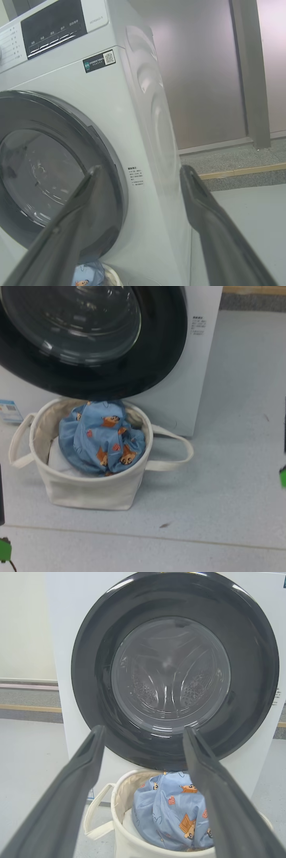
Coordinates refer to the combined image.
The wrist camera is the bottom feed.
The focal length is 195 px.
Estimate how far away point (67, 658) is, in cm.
49.4
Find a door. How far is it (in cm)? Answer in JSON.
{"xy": [175, 667], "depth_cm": 51.2}
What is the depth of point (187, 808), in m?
0.439
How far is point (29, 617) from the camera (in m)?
1.341
